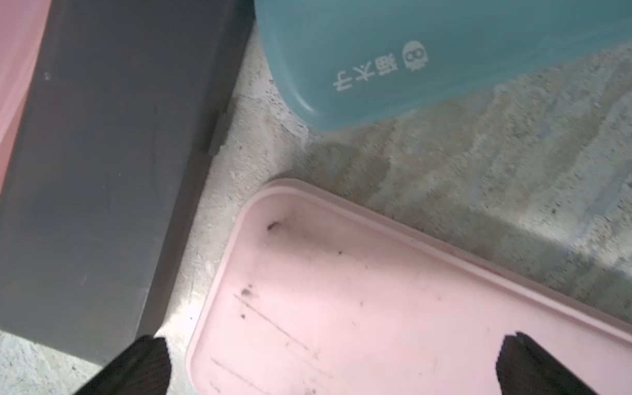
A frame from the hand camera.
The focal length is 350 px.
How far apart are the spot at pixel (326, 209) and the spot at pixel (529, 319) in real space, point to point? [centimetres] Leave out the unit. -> 9
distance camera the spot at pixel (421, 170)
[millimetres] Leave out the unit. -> 159
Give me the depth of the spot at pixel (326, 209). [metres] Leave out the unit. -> 0.14
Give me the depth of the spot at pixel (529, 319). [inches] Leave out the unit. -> 6
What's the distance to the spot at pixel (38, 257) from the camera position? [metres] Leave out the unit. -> 0.15
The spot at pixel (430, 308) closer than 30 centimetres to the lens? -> Yes.
